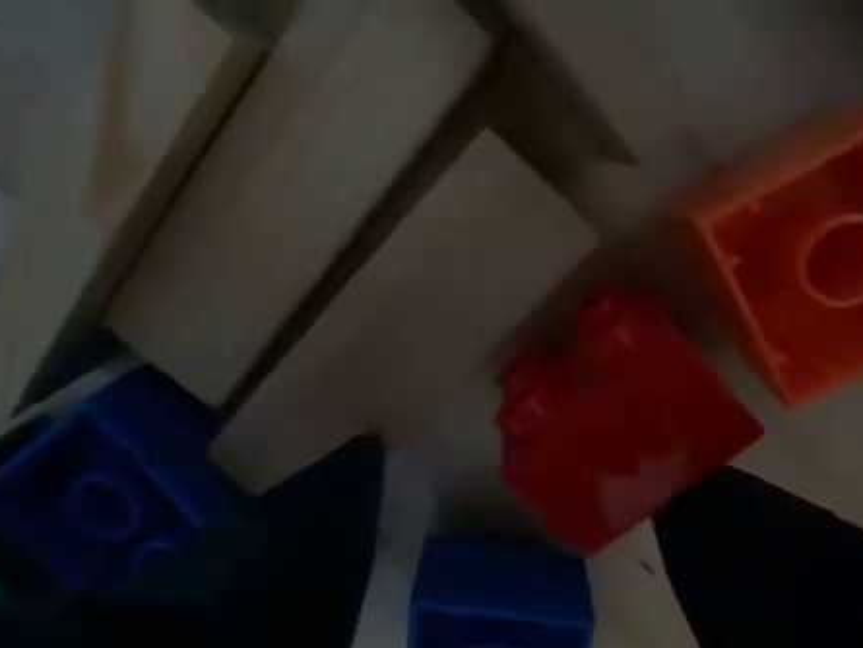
Tell me: does a rightward step of the gripper take it toward the red brick located at <619, 425>? (yes/no) yes
Getting the red brick located at <619, 425> to the orange brick located at <846, 249> means moving it which way on screen, right or left? right
In this photo, with respect to the small blue brick located at <503, 619>, does the orange brick located at <846, 249> appear left or right? right
In the camera image, is the small blue brick located at <503, 619> up or down from the red brick located at <619, 425>? down
Should the gripper move down or up in the image to stay away from the orange brick located at <846, 249>? down
